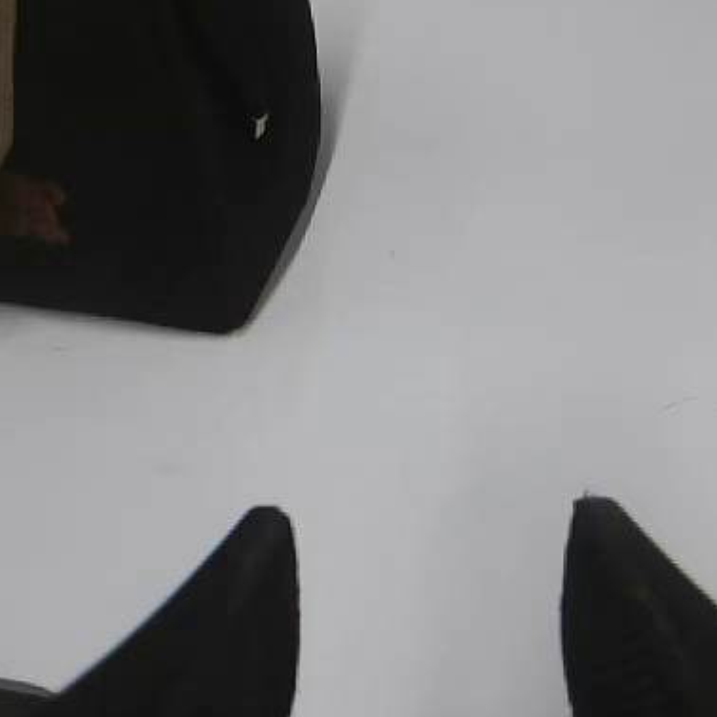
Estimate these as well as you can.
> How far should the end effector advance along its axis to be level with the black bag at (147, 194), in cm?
Roughly 27 cm
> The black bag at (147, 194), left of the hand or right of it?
Left
